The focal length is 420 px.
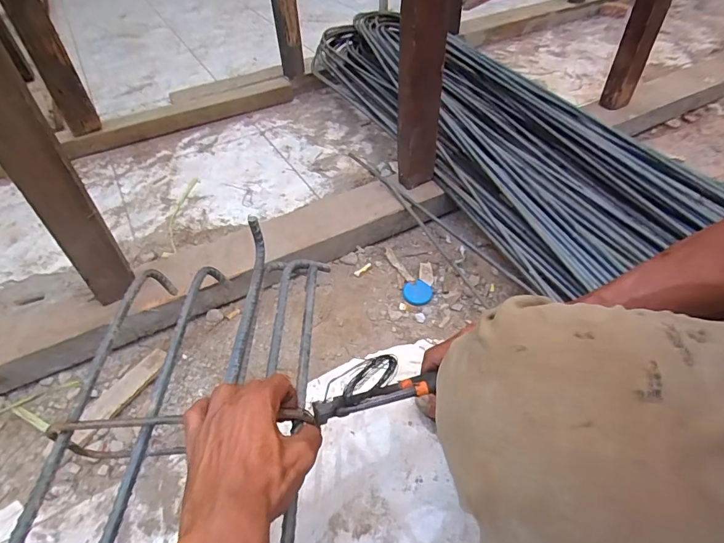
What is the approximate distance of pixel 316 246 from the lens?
0.785 m

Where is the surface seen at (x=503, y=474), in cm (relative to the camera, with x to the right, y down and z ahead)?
(5.3, 7.6, 15.7)

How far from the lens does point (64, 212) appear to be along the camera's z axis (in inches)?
21.85

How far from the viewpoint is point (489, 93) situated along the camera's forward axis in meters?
1.027

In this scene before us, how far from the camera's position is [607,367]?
0.512 ft

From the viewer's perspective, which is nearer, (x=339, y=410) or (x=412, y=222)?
(x=339, y=410)

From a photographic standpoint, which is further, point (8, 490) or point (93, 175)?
point (93, 175)

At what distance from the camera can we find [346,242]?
31.96 inches

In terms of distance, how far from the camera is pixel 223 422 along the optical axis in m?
0.324

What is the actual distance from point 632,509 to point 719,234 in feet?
1.052

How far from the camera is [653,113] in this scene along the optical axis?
109.4cm

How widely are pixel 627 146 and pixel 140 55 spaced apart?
5.230ft

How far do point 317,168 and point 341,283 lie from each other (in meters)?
0.377

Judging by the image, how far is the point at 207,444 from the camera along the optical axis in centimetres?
31.7

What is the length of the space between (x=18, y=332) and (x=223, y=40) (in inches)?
51.68

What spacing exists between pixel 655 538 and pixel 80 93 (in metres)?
1.251

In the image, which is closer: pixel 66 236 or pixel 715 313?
pixel 715 313

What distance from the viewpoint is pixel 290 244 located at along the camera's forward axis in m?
0.770

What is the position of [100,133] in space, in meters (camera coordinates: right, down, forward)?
(-0.668, -0.351, 1.074)

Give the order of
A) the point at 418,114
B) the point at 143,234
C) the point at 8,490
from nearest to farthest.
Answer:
the point at 8,490 < the point at 418,114 < the point at 143,234

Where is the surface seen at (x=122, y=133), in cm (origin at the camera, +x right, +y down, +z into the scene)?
(-62.8, -36.2, 110.0)

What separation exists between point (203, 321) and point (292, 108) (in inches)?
29.59

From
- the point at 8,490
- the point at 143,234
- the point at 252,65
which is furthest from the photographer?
the point at 252,65
